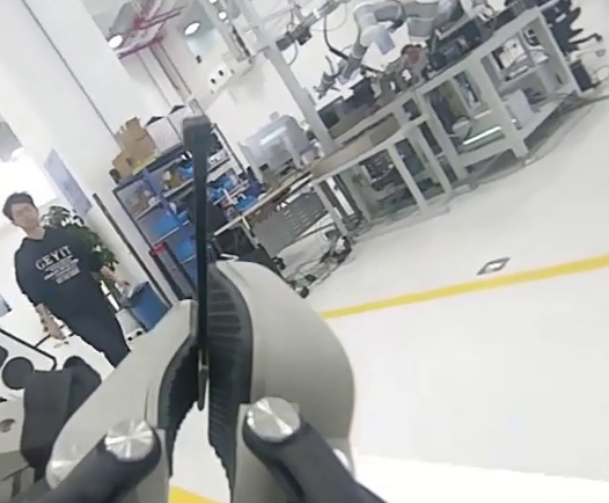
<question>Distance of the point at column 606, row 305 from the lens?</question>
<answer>194.0 centimetres</answer>
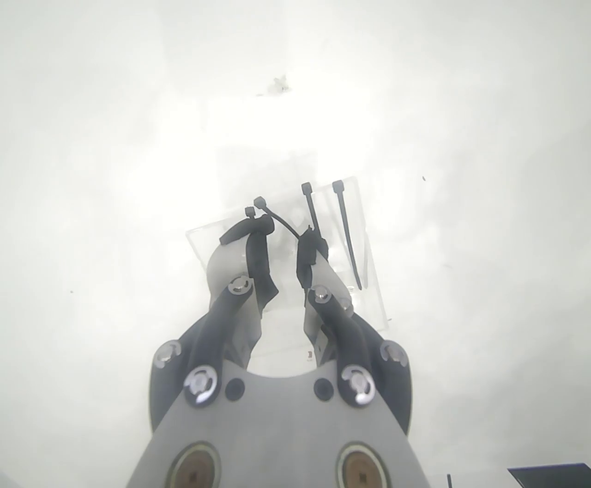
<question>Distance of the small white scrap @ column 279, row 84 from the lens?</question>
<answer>12.5 centimetres</answer>
